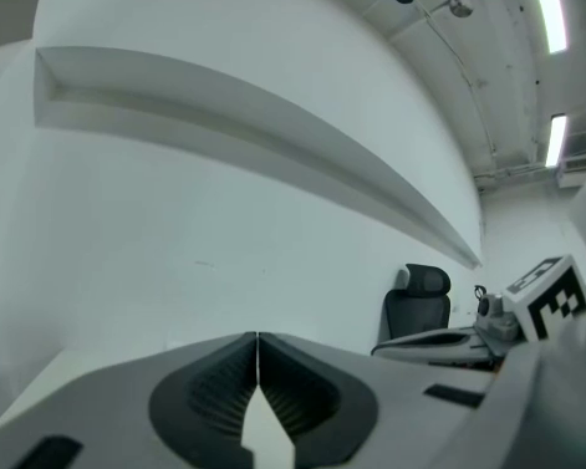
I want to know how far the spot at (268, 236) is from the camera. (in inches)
Around 21.5 inches
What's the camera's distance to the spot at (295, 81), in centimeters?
Around 45.3 centimeters
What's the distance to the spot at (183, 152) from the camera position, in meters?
Around 0.421 meters
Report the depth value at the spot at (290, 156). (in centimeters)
Around 61.7 centimeters
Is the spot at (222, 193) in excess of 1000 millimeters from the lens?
No
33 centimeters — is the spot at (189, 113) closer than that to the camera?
No
